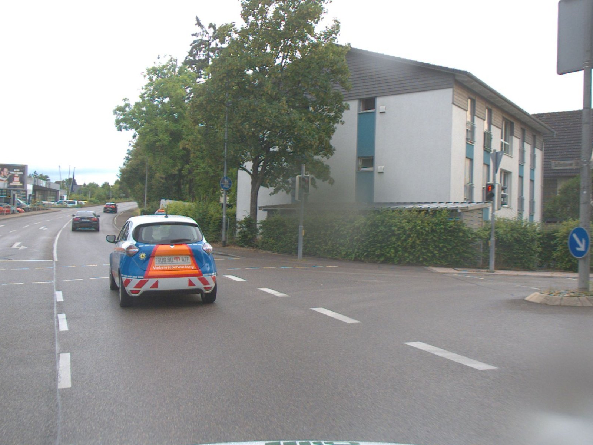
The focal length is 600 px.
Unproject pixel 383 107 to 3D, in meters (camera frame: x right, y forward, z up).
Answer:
(4.35, 30.03, 5.49)

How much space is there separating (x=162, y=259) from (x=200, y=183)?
45.5 metres

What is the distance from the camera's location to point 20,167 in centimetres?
6813

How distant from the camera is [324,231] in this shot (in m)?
23.9

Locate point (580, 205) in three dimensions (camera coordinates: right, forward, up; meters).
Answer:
(20.50, 43.73, 1.15)

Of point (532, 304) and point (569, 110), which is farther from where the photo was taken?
point (569, 110)

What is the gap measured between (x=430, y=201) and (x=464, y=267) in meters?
6.41

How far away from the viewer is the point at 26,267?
714 inches

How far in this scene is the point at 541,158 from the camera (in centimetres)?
4132

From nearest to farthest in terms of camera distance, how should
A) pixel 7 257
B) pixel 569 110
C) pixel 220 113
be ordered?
pixel 7 257 < pixel 220 113 < pixel 569 110

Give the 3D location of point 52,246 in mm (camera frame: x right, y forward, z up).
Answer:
(-11571, 28142, -1078)

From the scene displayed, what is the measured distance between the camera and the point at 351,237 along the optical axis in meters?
23.5

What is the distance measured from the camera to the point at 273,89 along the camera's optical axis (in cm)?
2498

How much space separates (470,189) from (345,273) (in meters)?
14.7

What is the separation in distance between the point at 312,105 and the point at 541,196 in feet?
66.1

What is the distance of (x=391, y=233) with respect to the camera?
23060 mm

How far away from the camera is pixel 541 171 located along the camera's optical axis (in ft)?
136

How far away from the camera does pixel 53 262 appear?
65.9 ft

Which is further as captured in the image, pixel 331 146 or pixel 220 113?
pixel 331 146

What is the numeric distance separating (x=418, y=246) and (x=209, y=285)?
1439 centimetres

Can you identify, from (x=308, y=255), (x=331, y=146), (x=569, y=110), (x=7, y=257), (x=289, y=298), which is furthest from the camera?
(x=569, y=110)

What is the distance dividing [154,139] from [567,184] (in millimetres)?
33692

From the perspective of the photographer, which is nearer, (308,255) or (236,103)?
(308,255)
